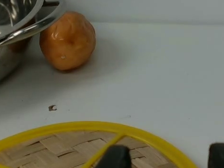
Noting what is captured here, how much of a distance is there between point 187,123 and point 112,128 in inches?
2.75

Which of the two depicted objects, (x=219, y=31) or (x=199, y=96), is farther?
(x=219, y=31)

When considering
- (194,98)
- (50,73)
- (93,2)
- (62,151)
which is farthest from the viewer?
(93,2)

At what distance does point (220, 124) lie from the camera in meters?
0.39

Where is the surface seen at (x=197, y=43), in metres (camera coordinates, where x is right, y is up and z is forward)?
(0.106, 0.050, 0.531)

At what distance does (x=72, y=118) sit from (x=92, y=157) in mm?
81

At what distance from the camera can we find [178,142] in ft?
1.24

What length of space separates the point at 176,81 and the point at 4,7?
0.24 meters

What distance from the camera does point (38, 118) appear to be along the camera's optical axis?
1.391 feet

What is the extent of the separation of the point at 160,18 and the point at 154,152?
27.4 cm

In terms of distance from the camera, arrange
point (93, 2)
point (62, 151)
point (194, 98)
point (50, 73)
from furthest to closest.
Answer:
point (93, 2) → point (50, 73) → point (194, 98) → point (62, 151)

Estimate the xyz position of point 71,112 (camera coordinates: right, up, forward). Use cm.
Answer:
(-3.9, -2.8, 42.8)

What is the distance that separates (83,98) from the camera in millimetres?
447

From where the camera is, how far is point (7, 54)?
0.44 meters

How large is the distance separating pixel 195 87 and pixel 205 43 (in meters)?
0.10

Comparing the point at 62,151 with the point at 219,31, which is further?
the point at 219,31

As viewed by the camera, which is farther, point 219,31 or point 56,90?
point 219,31

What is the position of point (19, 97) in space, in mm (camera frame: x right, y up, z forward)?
(-94, -13, 458)

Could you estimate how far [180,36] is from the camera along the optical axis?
55.3 centimetres

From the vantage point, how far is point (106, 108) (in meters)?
0.43

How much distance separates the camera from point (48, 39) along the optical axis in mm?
468

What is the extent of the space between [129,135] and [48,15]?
0.488ft

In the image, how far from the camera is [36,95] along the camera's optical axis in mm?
459
